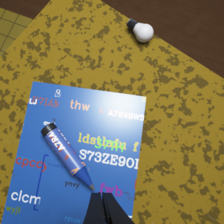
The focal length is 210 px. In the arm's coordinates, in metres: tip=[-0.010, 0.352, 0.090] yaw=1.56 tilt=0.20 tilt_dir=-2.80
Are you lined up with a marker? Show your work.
Marker: at (67, 153)
Going straight down, the gripper lands at: (101, 179)
Offset right in the picture ≈ -0.036 m
Offset up in the picture ≈ 0.029 m
Picture right, in the arm's axes = (cos(yaw), sin(yaw)) = (cos(1.56), sin(1.56)) = (0.011, 1.000)
Picture up, in the arm's axes = (-sin(yaw), cos(yaw)) = (-1.000, 0.011)
Move = offset right · picture right + offset up · picture up = -0.036 · (0.011, 1.000) + 0.029 · (-1.000, 0.011) = (-0.029, -0.036) m
Target = tip + move = (-0.010, 0.352) + (-0.029, -0.036) = (-0.039, 0.316) m
Distance to move = √((-0.029)² + (-0.036)²) = 0.046 m
Lined up (within 0.02 m)? 0.046 ≥ 0.02, so no
